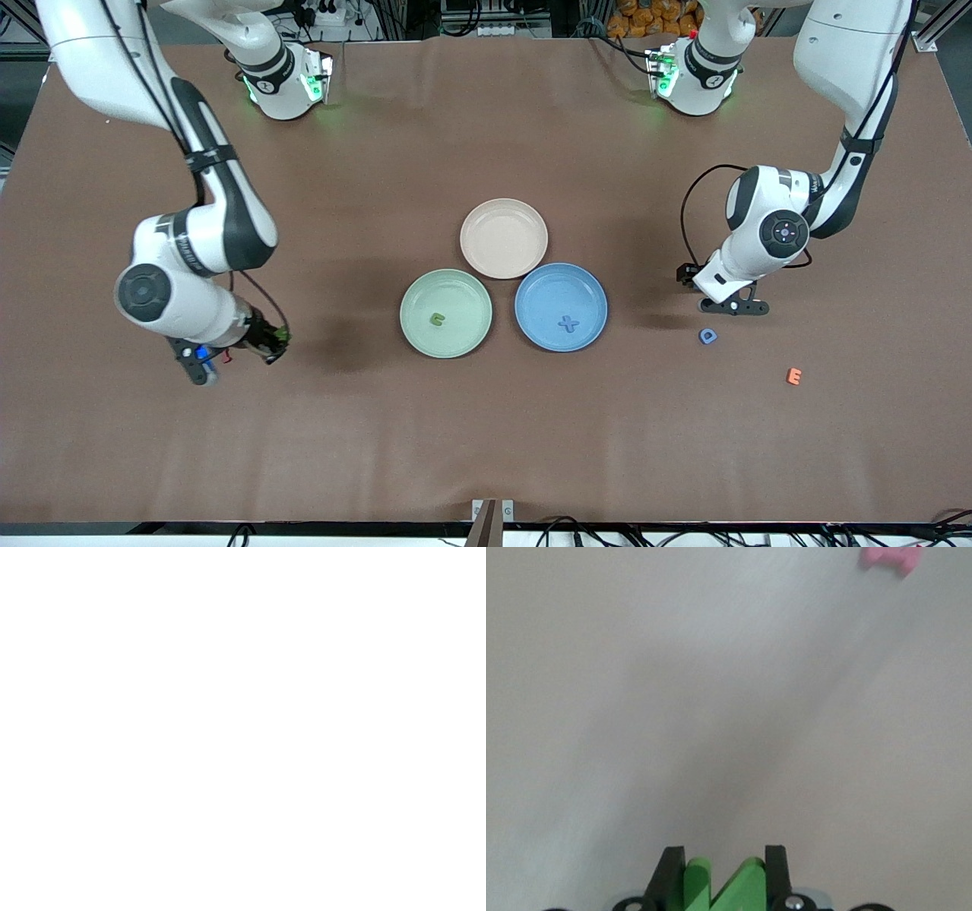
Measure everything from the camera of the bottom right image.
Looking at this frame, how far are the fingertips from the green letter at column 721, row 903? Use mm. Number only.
17
